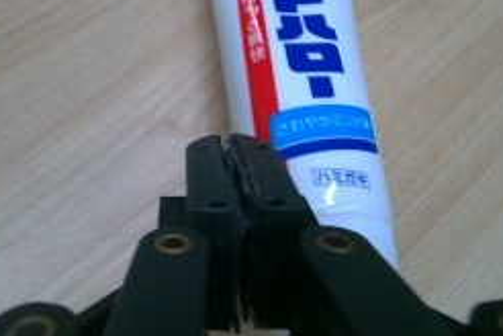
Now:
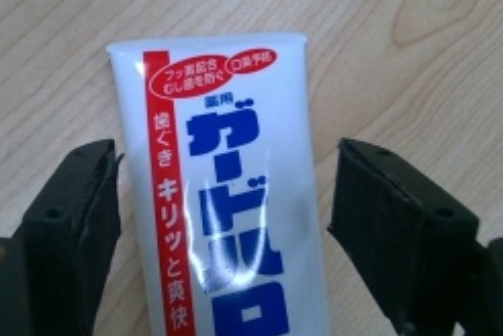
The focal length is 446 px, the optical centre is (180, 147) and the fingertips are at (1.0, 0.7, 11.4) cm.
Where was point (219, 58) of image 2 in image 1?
out of view
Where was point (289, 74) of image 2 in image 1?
out of view
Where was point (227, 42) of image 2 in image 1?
out of view
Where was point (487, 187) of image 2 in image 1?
[483, 61]
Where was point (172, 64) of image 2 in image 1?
out of view
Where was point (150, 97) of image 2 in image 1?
out of view
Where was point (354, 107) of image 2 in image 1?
out of view
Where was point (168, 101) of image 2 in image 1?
out of view
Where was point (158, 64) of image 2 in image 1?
out of view
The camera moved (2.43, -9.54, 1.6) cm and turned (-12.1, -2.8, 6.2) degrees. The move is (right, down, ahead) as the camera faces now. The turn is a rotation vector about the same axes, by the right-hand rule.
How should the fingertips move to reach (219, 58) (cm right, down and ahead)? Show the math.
Same point in image 1: out of view, so can't triangulate
Estimated depth ≈ 13.0 cm
Right of the camera = (x - centre x) × depth / focal length = (219 - 180) × 13.0 / 446 = 1.1 cm
Down from the camera = (y - centre y) × depth / focal length = (58 - 147) × 13.0 / 446 = -2.6 cm
Offset = (right, down, depth) - fingertips = (1.1, -2.6, 13.0) - (1.0, 0.7, 11.4) = (0.1, -3.3, 1.6) cm
Between the fingers? no
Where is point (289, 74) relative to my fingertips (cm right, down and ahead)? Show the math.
Same point in image 1: out of view, so can't triangulate
Estimated depth ≈ 12.9 cm
Right of the camera = (x - centre x) × depth / focal length = (289 - 180) × 12.9 / 446 = 3.2 cm
Down from the camera = (y - centre y) × depth / focal length = (74 - 147) × 12.9 / 446 = -2.1 cm
Offset = (right, down, depth) - fingertips = (3.2, -2.1, 12.9) - (1.0, 0.7, 11.4) = (2.2, -2.8, 1.5) cm
Between the fingers? no
